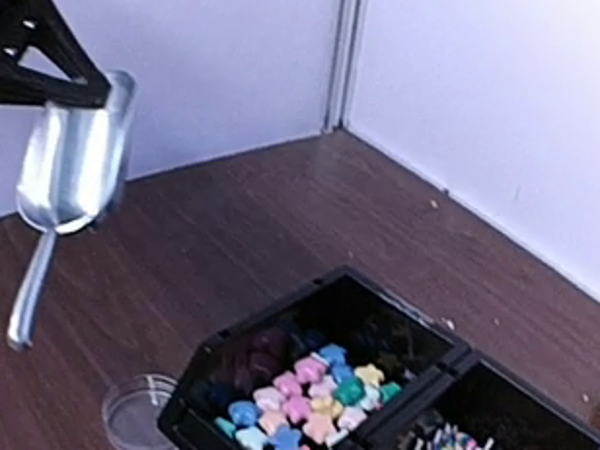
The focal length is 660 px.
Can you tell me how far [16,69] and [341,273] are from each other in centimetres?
27.2

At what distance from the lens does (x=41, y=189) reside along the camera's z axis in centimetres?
32.7

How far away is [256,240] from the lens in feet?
2.148

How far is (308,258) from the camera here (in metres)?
0.640

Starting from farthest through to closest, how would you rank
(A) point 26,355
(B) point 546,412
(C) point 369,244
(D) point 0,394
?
(C) point 369,244
(A) point 26,355
(D) point 0,394
(B) point 546,412

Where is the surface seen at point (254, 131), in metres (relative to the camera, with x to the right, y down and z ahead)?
(-0.062, -0.127, 0.895)

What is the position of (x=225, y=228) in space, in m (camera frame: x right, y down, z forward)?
(-0.076, 0.004, 0.670)

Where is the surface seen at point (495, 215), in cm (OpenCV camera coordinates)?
(22.8, -1.4, 75.3)

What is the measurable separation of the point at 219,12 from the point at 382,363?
48.2 cm

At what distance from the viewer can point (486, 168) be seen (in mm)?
763

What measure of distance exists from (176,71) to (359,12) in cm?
26.6

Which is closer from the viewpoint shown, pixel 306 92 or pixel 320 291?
pixel 320 291

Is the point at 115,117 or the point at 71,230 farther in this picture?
the point at 115,117

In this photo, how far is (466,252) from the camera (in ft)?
2.246

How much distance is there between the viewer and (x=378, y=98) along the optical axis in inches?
34.70

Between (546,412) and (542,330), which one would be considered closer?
(546,412)

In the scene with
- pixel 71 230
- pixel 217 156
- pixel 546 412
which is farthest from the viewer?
pixel 217 156

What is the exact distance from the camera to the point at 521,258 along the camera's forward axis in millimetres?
688

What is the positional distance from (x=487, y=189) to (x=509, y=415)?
1.291ft

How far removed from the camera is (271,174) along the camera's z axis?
0.773m

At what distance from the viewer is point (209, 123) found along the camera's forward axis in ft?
2.765

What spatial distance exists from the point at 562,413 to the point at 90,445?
0.319 m

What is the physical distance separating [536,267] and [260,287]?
29.9 centimetres
